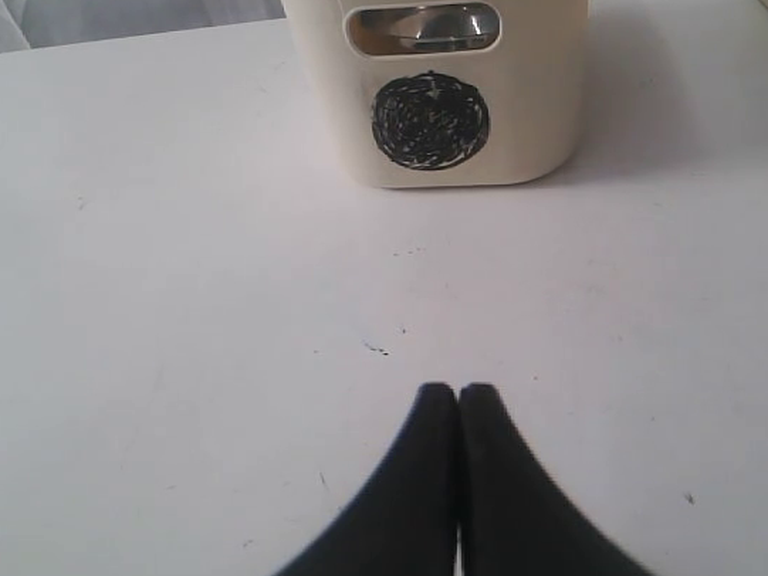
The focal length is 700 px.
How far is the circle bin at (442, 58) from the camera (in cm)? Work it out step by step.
Actual size ≈ 15.5 cm
Edge pixels: (304, 63), (582, 63)
Size in pixels = 582 - 304 = 278 px
Distance = focal length × actual size / size in pixels = 700 × 15.5 / 278 = 39.0 cm
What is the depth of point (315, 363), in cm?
33.0
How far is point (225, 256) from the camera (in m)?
0.405
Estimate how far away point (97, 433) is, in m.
0.312
